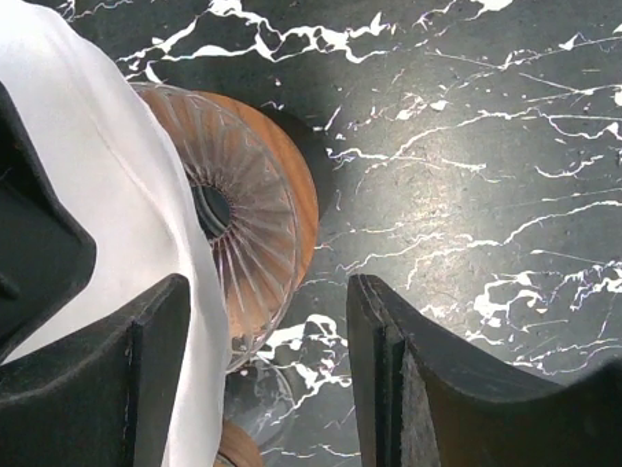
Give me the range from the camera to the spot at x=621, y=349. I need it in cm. 35.7 centimetres
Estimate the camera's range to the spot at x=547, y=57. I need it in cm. 32.6 centimetres
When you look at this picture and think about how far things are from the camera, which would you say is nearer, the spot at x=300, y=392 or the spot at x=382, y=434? The spot at x=382, y=434
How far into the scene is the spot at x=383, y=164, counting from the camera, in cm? 34.6 centimetres
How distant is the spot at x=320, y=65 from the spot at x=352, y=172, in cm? 7.0 centimetres
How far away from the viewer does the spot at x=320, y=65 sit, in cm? 33.7 centimetres
